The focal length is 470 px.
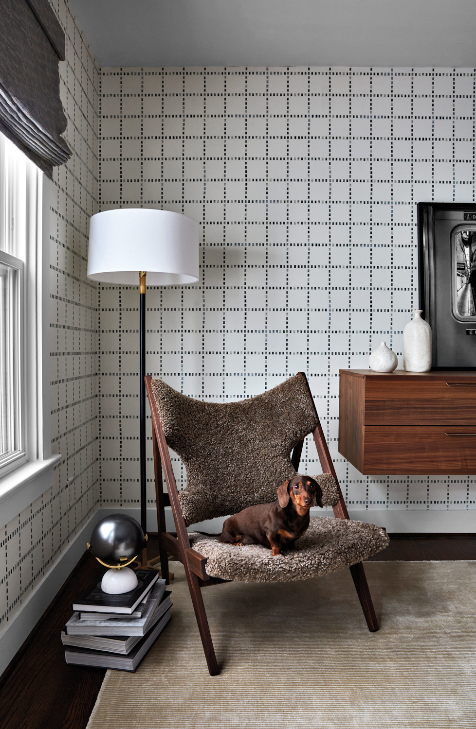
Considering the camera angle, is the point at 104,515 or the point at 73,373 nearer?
the point at 73,373

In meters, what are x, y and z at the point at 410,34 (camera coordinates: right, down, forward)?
(0.83, -1.60, 2.29)

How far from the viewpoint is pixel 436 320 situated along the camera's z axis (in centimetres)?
253

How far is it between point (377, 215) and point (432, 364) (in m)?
0.86

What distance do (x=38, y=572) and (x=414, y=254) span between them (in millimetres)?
2341

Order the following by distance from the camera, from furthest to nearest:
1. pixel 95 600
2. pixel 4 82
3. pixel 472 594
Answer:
1. pixel 472 594
2. pixel 95 600
3. pixel 4 82

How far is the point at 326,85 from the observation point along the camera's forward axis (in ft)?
8.39

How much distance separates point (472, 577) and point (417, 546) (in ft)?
1.26

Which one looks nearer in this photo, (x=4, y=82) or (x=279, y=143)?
(x=4, y=82)

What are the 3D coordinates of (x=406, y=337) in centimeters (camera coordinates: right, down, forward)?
(83, -14, 234)

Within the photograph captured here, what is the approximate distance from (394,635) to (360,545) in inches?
16.2

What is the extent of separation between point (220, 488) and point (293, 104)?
2059 mm

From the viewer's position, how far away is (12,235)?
1647 millimetres

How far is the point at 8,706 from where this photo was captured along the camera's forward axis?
130 cm

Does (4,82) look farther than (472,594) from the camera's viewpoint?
No

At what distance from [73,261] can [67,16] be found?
1.03 m

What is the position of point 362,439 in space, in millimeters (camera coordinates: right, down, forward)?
(561, 338, 2125)

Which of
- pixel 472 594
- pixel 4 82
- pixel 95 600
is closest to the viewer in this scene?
pixel 4 82

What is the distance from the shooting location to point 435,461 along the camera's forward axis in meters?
2.13

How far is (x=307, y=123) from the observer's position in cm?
256

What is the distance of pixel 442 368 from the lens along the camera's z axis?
251cm

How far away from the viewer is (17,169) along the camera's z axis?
1643mm

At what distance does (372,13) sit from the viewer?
7.01 feet
